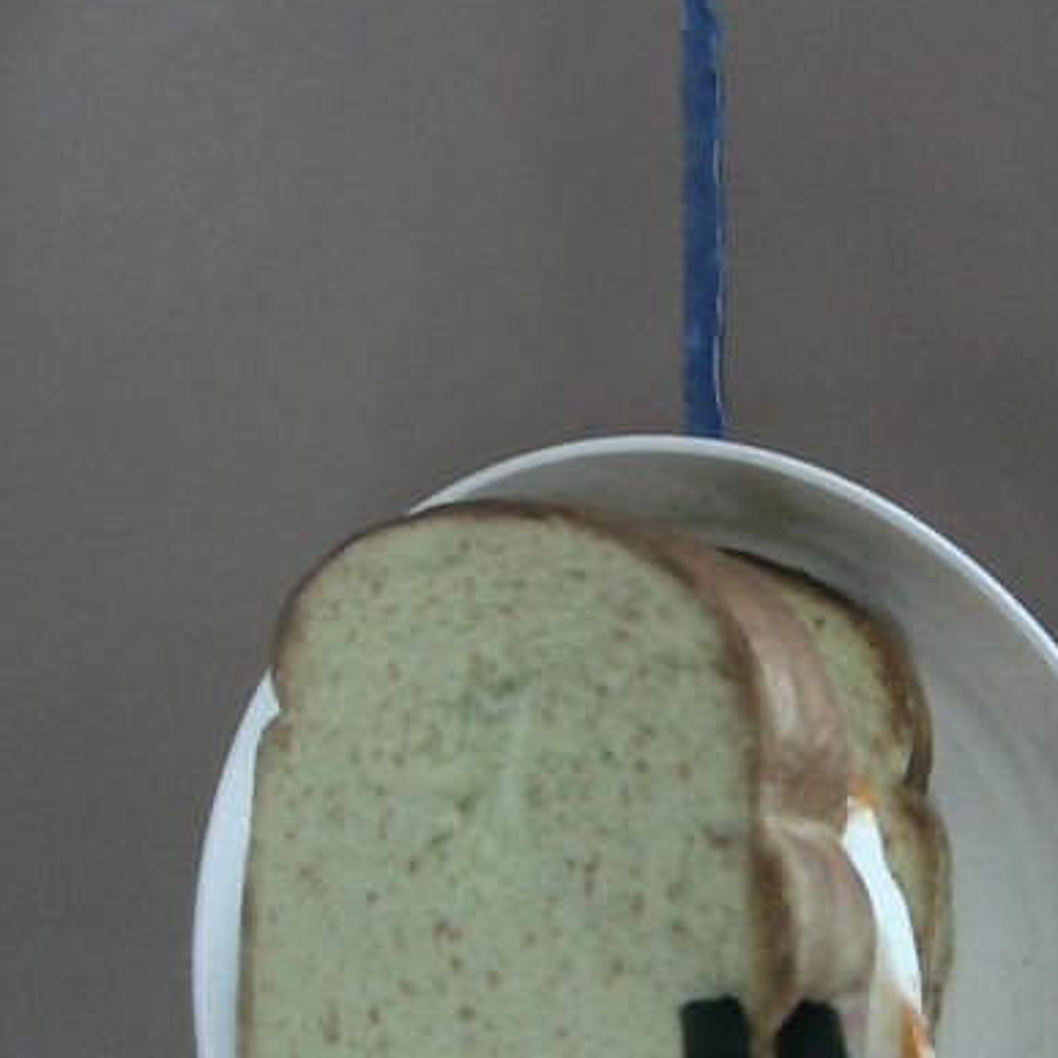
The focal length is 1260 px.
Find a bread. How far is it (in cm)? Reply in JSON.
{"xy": [556, 769], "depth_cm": 15.1}
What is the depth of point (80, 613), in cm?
34.4
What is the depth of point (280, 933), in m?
0.164
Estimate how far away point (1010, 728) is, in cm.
23.3
